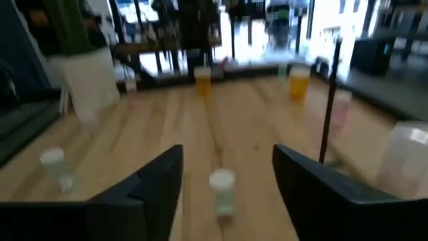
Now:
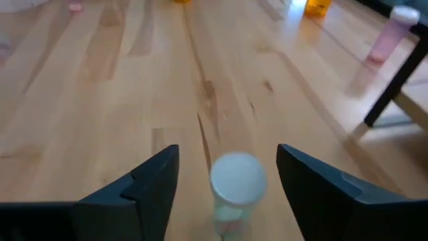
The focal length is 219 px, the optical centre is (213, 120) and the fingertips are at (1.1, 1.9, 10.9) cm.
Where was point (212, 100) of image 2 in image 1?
[220, 157]
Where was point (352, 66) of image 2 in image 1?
[319, 132]
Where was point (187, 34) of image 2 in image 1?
[206, 116]
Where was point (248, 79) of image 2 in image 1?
[244, 143]
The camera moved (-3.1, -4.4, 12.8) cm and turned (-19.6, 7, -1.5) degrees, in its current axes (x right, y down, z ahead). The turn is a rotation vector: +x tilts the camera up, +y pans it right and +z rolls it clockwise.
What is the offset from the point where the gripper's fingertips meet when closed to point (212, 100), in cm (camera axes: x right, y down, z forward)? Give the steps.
Match in image 1: (220, 157)
Lens distortion: small
Without the rotation = (220, 157) rotated by (19.6, -7, 1.5) degrees = (193, 81)
Parallax in x = 193 − 212 = -19 px
Pixels from centre = 193 − 213 = -20 px
Depth = (focal length × move right − pixels from centre × move ahead) / parallax = (219 × (-3.1) − (-20) × 12.8) / (-19) = (-678.9 − (-256)) / (-19) = -422.9 / (-19) = 22.3 cm
Right of the camera = (x − centre x) × depth / focal length = (212 − 213) × 22.3 / 219 = -0.1 cm
Down from the camera = (y − centre y) × depth / focal length = (100 − 120) × 22.3 / 219 = -2.0 cm
Offset = (right, down, depth) − fingertips = (-0.1, -2.0, 22.3) − (1.1, 1.9, 10.9) = (-1.2, -3.9, 11.4) cm
Between the fingers? no
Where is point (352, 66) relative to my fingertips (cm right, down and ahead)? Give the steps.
Match in image 1: (319, 132)
Lens distortion: small
Without the rotation = (319, 132) rotated by (19.6, -7, 1.5) degrees = (291, 59)
Parallax in x = 291 − 352 = -61 px
Pixels from centre = 291 − 213 = 78 px
Depth = (focal length × move right − pixels from centre × move ahead) / parallax = (219 × (-3.1) − 78 × 12.8) / (-61) = (-678.9 − 998.4) / (-61) = -1677.3 / (-61) = 27.5 cm
Right of the camera ≈ 17.7 cm
Down from the camera ≈ -6.9 cm
Offset = (right, down, depth) − fingertips = (17.7, -6.9, 27.5) − (1.1, 1.9, 10.9) = (16.6, -8.8, 16.6) cm
Between the fingers? no
